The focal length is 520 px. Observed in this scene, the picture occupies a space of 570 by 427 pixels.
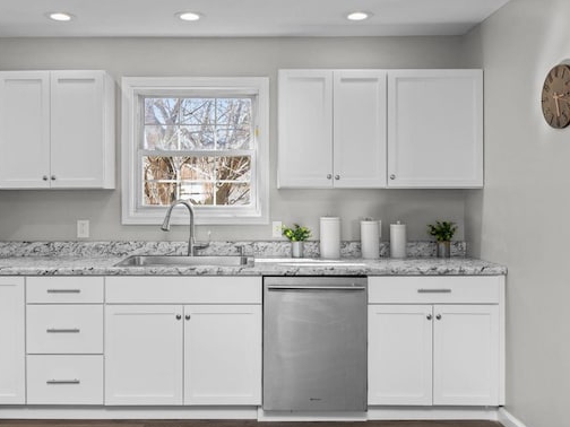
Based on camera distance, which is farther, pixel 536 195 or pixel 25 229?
pixel 25 229

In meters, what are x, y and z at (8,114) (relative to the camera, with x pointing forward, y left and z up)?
(3.13, 1.74, 0.62)

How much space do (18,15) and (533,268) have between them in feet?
10.6

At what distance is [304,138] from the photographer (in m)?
3.26

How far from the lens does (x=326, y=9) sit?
301cm

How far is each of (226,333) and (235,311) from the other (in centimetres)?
14

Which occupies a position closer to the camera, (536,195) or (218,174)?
(536,195)

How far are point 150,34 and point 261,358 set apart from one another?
2.20 meters

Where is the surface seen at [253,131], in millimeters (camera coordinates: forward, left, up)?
(3580, 218, 572)

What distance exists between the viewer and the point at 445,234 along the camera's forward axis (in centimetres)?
347

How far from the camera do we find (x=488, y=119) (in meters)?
3.21

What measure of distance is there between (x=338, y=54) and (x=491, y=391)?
7.55 ft

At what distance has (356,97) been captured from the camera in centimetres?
327

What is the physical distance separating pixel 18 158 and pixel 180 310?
1428 millimetres

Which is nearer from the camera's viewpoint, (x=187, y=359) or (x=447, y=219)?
(x=187, y=359)

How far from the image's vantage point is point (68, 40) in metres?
3.42

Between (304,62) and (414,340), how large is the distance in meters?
1.93

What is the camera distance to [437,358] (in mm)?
2983

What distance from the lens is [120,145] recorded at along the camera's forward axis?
3.46 m

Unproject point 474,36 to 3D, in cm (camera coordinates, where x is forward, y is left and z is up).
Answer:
(339, -122, 114)

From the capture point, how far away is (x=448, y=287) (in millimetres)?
2973
